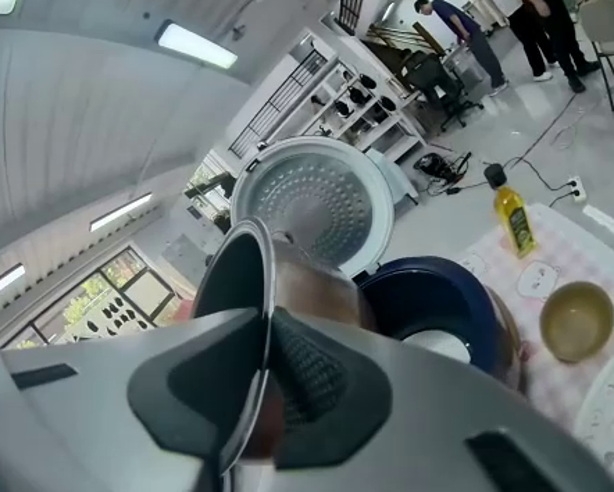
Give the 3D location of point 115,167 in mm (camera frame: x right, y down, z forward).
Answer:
(-2480, -947, 1908)

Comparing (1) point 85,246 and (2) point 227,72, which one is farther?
(1) point 85,246

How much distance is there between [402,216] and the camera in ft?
7.039

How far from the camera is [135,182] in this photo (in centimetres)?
238.0

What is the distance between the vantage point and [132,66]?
98.5 centimetres

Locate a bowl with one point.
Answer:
(578, 321)

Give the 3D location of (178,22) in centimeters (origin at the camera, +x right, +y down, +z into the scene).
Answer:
(-107.1, -195.7, 97.7)

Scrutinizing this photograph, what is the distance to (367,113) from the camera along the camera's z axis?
2884mm

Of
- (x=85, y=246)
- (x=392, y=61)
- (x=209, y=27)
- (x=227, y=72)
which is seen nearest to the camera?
(x=209, y=27)

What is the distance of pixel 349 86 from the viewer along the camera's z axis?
95.43 inches

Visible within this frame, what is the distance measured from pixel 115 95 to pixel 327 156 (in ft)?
7.444

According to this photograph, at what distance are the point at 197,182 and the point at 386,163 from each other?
162.73 inches

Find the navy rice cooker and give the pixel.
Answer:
(443,300)

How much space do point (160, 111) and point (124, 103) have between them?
608mm

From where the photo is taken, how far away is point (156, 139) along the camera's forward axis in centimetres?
220.8

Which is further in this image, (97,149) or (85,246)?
(85,246)

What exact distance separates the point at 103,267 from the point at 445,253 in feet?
16.851

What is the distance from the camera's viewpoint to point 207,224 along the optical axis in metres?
4.851

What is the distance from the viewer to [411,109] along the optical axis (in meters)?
2.605
